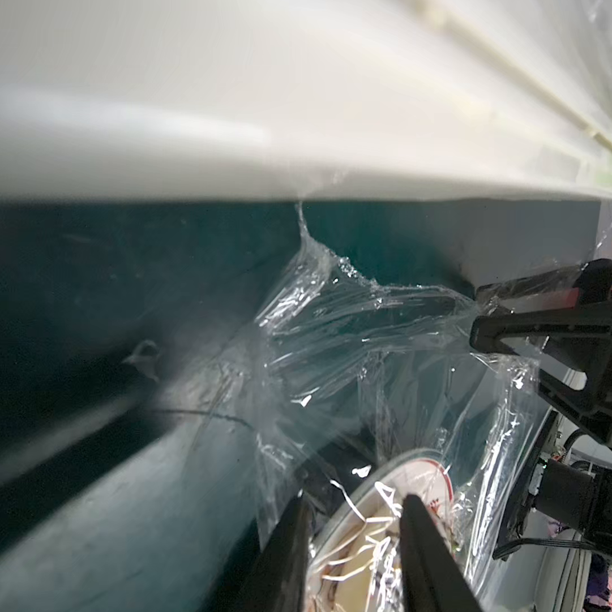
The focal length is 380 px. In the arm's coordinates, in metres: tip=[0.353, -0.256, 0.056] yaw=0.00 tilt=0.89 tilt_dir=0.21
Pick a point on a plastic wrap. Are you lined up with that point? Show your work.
Plastic wrap: pixel (386, 414)
Going straight down, the gripper lands at: (250, 445)
Error right in the picture ≈ 0.073 m
Error up in the picture ≈ -0.024 m (as if seen from straight overhead; perspective puts the point's pixel above the landing spot)
Picture right, in the arm's axes = (cos(yaw), sin(yaw)) = (cos(0.00), sin(0.00)) = (1.000, 0.000)
Picture up, in the arm's axes = (-sin(yaw), cos(yaw)) = (0.000, 1.000)
Move = error right · picture right + error up · picture up = 0.073 · (1.000, 0.000) + (-0.024) · (0.000, 1.000) = (0.073, -0.024) m
New position = tip + move = (0.353, -0.256) + (0.073, -0.024) = (0.426, -0.280) m
Distance to move = √(0.073² + (-0.024)²) = 0.077 m
Lined up (within 0.02 m)? 0.077 ≥ 0.02, so no
